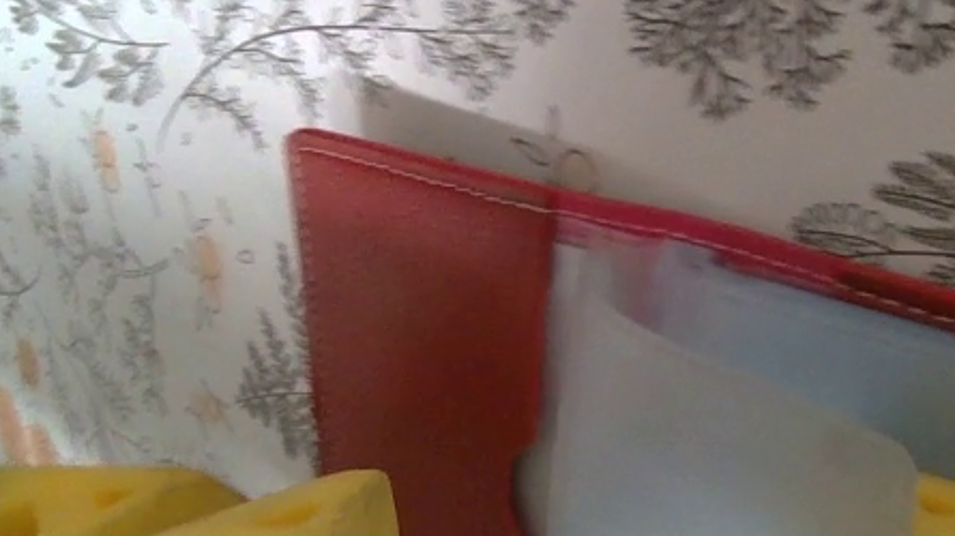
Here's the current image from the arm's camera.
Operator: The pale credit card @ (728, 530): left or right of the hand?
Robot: right
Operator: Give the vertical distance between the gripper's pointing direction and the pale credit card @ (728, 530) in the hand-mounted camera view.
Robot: 1.5 centimeters down
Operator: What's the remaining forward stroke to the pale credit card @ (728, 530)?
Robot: 1.0 centimeters
